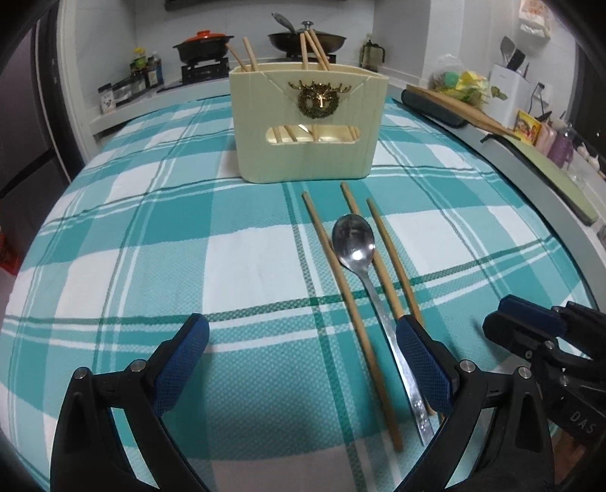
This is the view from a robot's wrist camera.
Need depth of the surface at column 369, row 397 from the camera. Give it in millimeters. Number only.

113

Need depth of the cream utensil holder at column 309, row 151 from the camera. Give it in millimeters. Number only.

224

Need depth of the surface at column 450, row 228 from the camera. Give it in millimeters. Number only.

211

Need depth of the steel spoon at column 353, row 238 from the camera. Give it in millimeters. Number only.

168

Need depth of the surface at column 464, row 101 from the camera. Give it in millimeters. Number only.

590

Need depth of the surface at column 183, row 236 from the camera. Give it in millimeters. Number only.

192

